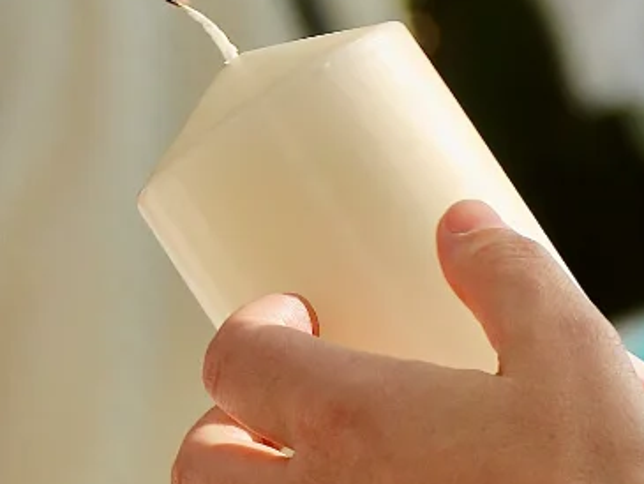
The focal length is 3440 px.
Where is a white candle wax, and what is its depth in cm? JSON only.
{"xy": [330, 193], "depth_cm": 85.8}
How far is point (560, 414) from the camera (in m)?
0.780
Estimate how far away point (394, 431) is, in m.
0.793
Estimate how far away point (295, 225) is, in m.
0.863
